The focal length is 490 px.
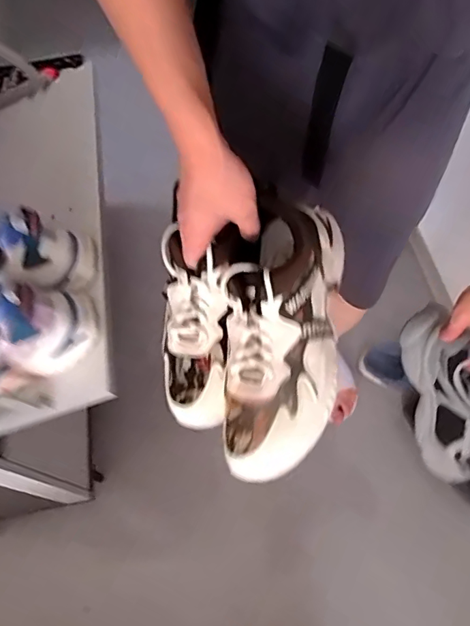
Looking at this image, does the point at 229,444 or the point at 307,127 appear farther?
the point at 307,127

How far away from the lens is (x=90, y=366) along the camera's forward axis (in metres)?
0.631

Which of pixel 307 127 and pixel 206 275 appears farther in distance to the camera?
pixel 307 127

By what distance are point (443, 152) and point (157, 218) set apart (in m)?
1.070

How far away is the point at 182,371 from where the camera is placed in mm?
531

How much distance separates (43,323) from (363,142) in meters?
0.438

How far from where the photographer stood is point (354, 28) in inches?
18.91

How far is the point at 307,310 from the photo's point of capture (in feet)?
1.495

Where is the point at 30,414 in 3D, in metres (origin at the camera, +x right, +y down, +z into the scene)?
(-0.260, 0.132, 0.647)

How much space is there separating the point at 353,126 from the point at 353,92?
43 mm

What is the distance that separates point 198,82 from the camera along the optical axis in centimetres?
42.5

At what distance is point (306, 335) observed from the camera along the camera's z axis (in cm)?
45.2

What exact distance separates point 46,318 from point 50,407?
0.124 meters

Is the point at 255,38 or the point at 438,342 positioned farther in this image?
the point at 438,342

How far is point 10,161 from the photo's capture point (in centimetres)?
97.7

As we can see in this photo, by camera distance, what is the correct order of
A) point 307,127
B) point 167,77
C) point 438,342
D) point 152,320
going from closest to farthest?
point 167,77
point 307,127
point 438,342
point 152,320

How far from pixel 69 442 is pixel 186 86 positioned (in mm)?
790

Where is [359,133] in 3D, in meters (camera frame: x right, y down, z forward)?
(0.152, -0.217, 0.588)

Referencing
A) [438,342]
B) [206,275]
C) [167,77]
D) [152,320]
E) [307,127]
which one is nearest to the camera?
[167,77]

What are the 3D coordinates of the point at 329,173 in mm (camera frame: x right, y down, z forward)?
(119, -174, 610)

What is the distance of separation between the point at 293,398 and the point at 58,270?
1.201ft

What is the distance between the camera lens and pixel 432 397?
67.7 cm

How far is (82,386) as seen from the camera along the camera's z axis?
0.630m
